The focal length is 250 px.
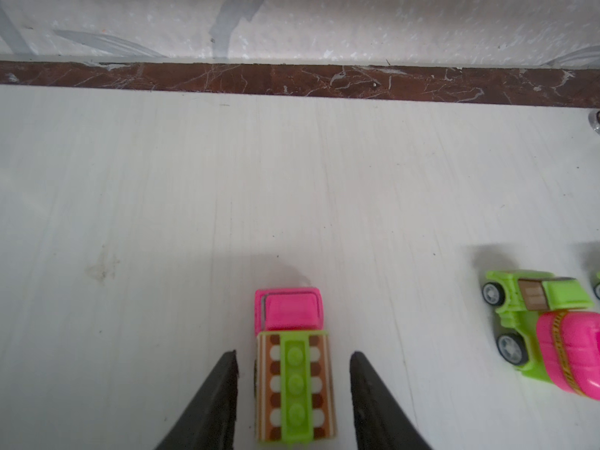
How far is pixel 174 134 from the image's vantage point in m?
0.149

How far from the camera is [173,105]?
0.158m

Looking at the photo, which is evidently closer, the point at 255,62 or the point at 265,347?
the point at 265,347

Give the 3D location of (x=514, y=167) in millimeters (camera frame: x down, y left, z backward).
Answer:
(-36, -146, -173)

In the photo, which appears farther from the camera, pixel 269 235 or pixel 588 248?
pixel 588 248

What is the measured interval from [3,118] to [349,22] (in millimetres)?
314

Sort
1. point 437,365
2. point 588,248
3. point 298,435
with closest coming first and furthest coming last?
1. point 298,435
2. point 437,365
3. point 588,248

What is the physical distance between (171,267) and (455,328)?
14.2 cm

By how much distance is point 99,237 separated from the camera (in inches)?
4.79

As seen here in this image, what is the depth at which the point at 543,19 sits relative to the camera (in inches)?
12.77

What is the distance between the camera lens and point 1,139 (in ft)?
0.443

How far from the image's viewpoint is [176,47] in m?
0.285

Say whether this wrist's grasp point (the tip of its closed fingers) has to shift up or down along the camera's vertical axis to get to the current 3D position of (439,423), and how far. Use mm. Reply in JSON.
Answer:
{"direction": "down", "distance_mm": 29}

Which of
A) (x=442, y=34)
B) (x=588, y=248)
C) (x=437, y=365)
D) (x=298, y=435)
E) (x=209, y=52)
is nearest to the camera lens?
(x=298, y=435)

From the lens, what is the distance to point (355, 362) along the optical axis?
0.288 ft

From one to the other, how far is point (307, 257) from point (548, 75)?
43.6cm

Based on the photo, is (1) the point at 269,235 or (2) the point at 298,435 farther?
(1) the point at 269,235

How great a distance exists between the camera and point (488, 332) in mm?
128

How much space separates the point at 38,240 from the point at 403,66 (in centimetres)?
36.5

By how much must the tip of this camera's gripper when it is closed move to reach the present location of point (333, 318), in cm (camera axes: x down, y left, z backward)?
(-0.9, -1.8, -2.7)

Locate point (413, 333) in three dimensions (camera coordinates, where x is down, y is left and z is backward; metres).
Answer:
(0.049, -0.055, -0.123)

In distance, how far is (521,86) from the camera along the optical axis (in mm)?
321

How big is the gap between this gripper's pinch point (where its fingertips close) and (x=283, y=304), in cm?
2.3

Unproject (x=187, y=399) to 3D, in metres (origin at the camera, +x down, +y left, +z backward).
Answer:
(0.066, 0.045, -0.102)

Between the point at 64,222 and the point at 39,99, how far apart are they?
3.26 inches

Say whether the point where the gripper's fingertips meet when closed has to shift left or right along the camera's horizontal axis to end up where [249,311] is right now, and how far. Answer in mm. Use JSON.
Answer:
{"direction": "left", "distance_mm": 22}
